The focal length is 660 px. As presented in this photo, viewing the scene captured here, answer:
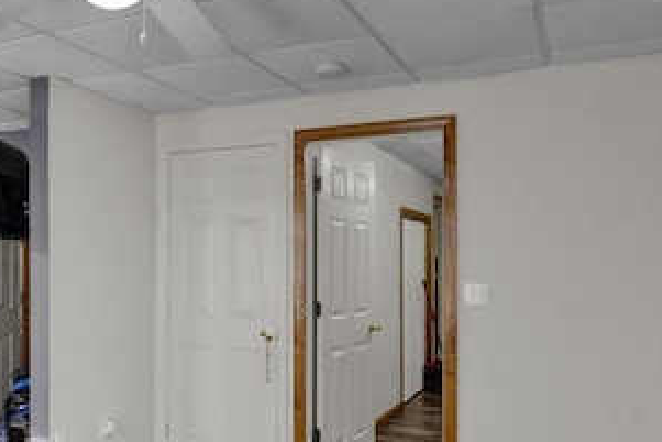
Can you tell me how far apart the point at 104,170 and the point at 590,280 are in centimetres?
264

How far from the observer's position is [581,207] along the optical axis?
337cm

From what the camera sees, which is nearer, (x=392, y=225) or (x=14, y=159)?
(x=14, y=159)

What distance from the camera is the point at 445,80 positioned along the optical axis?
3630 mm

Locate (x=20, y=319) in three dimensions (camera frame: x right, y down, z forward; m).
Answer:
(-2.28, 0.73, 4.58)

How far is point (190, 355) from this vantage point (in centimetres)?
411

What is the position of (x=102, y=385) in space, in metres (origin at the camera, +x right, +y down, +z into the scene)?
(-1.32, 0.95, 3.63)

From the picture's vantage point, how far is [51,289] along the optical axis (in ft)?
10.7

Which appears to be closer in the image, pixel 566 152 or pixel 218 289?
pixel 566 152

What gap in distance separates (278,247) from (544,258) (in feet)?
4.78

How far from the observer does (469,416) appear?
11.4 ft

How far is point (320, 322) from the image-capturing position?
13.0 feet

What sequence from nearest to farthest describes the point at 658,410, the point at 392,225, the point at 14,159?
the point at 658,410, the point at 14,159, the point at 392,225

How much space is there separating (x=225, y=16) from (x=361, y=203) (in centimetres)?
224

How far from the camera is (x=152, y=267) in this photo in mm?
4160

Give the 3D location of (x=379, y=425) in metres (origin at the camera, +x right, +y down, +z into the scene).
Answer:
(0.39, 1.73, 5.56)

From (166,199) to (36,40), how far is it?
1537mm

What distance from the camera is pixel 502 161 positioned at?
3522mm

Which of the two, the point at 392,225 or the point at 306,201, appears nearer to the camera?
the point at 306,201

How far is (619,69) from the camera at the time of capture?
335 cm

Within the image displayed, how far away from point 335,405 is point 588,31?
2.47 m

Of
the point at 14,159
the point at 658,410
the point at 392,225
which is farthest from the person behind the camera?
the point at 392,225

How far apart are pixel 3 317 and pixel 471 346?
10.2 feet
